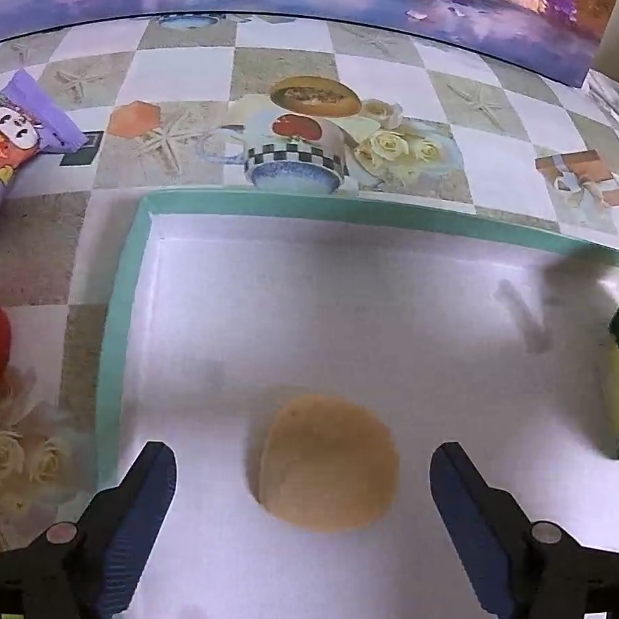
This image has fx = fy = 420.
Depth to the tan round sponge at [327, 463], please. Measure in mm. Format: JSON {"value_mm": 139}
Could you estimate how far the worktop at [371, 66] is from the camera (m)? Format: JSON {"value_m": 0.236}
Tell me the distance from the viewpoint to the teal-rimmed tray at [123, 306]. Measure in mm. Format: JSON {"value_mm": 136}
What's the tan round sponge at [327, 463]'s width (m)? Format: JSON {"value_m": 0.056}
